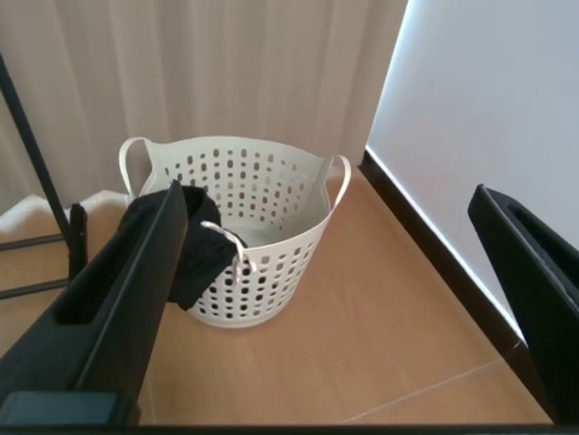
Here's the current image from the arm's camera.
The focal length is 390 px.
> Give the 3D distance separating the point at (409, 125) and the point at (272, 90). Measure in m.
Looks like 0.419 m.
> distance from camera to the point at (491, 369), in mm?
Around 928 mm.
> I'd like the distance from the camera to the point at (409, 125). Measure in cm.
115.7 cm from the camera.
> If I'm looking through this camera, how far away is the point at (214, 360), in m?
Looks like 0.877 m.
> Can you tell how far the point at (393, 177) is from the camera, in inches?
Roughly 50.5 in from the viewpoint.
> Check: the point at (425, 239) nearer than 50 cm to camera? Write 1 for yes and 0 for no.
0
